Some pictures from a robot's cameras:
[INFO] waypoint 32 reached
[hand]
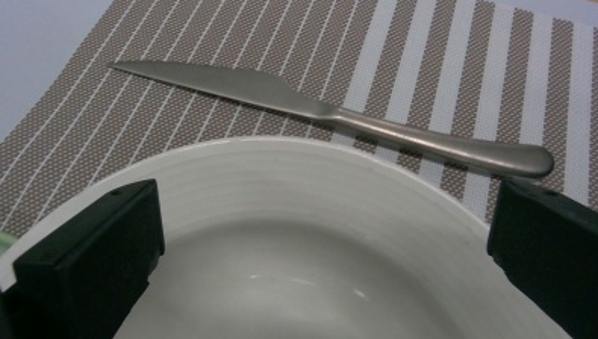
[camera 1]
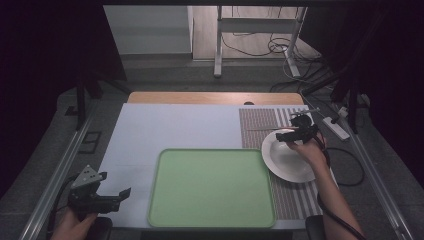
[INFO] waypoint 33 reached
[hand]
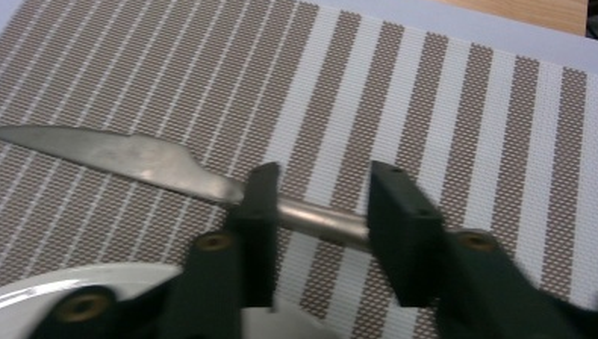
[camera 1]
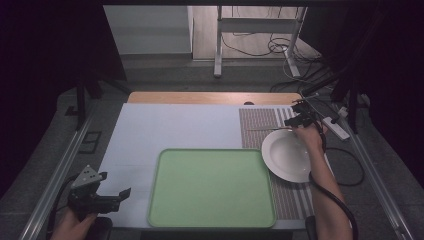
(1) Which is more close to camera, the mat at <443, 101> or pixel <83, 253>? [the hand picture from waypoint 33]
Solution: pixel <83, 253>
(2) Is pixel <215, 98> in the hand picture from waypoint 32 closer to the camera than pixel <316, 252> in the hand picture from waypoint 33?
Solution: no
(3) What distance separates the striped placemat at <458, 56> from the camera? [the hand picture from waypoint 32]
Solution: 187mm
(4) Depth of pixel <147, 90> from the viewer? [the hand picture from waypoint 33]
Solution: 157mm
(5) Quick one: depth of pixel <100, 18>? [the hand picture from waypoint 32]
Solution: 189mm
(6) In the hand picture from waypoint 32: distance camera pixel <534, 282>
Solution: 75mm
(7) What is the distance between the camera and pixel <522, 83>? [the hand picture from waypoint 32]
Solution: 182mm
